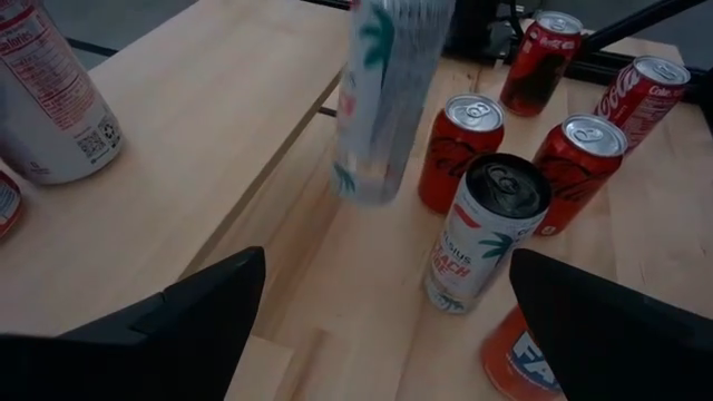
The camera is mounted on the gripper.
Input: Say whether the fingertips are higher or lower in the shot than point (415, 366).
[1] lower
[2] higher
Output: 2
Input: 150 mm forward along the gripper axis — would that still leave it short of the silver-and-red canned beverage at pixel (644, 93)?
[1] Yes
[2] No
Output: 1
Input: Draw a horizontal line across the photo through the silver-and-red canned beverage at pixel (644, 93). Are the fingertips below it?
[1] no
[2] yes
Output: 2
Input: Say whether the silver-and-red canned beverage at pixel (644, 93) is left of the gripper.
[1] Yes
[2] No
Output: 2
